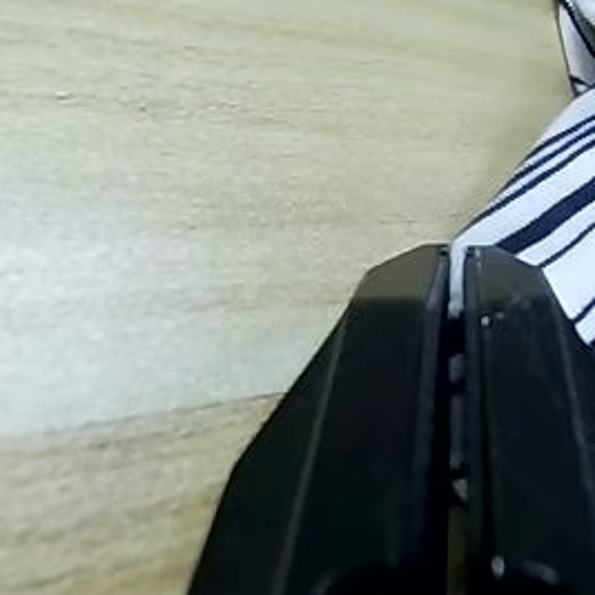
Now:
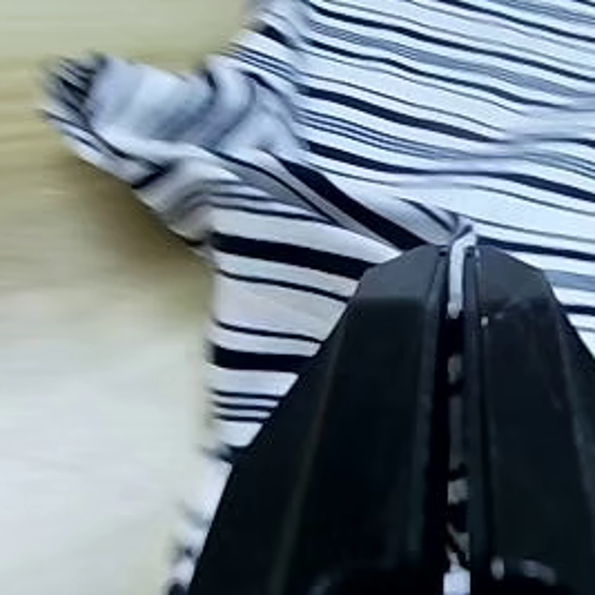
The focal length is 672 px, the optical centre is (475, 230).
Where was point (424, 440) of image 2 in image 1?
on the gripper
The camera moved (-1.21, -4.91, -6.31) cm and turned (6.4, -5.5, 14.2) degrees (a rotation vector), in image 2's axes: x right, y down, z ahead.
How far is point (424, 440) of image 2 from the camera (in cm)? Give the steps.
Same point in image 1: it moves with the camera, so can't triangulate
Depth ≈ 6.1 cm
